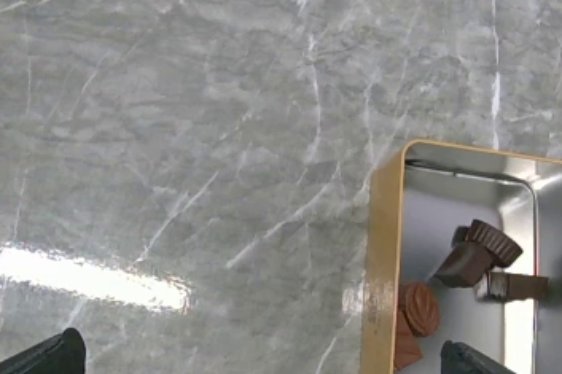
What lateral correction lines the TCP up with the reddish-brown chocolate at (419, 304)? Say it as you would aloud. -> Right by nine centimetres
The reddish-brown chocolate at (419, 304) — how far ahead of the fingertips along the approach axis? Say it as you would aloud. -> Fifteen centimetres
